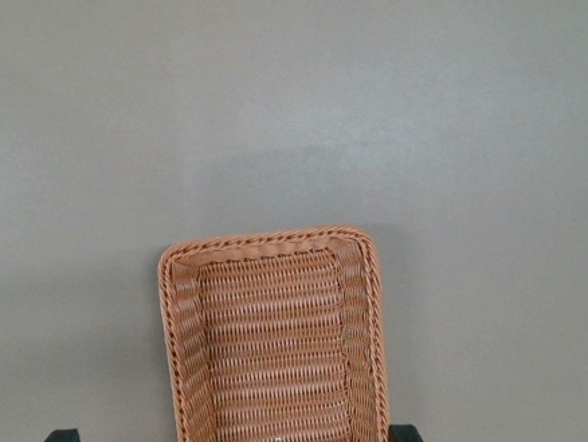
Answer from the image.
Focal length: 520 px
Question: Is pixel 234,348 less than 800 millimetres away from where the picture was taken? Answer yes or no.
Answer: yes

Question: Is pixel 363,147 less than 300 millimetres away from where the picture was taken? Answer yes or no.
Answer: no

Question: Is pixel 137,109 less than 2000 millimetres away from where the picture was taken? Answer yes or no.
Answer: yes

